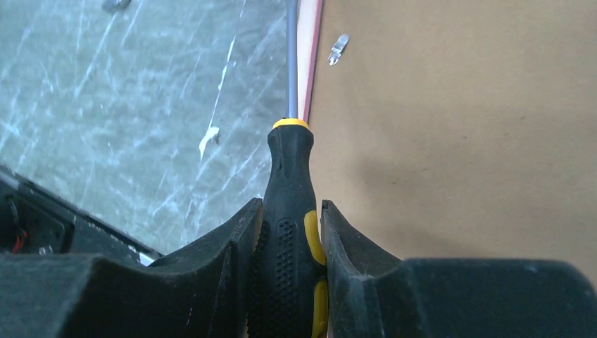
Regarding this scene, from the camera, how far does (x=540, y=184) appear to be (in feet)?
0.616

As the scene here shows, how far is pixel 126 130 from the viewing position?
12.58 inches

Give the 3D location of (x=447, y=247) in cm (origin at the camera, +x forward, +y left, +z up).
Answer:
(20.5, -9.7, -5.4)

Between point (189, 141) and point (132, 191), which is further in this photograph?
point (132, 191)

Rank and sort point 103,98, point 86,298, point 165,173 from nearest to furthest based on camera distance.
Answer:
point 86,298
point 165,173
point 103,98

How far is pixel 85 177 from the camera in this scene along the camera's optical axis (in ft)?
1.118

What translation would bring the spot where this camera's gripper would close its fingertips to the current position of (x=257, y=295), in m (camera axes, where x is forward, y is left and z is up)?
(-0.050, 0.010, -0.023)

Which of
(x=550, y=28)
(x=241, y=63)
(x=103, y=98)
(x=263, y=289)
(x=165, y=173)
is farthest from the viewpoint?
(x=103, y=98)

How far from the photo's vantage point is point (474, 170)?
201 millimetres

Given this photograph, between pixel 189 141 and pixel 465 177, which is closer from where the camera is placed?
pixel 465 177

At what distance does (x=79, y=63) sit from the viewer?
0.350 m

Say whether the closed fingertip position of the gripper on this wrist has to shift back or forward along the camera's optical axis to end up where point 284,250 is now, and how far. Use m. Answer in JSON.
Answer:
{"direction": "back", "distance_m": 0.043}

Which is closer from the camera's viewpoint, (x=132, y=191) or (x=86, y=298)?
(x=86, y=298)

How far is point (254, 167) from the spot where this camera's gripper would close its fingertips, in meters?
0.120

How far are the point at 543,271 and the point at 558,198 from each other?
0.199 meters

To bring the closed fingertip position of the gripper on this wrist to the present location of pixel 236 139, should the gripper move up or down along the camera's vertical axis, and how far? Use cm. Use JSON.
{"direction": "up", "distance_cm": 4.4}

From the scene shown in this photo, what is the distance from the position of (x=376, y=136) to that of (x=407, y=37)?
0.074 metres

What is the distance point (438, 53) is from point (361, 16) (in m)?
0.064

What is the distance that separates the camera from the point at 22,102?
15.30 inches

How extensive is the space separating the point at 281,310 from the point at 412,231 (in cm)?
14.5

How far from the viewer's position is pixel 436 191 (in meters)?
0.209

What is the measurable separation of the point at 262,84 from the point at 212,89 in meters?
0.052

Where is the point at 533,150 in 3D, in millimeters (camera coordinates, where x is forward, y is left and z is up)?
(190, -144, 11)

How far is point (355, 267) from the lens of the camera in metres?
0.071

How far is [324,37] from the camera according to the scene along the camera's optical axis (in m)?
0.240

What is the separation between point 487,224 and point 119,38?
38.8 cm

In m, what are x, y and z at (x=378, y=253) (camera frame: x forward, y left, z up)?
(0.082, -0.020, -0.023)
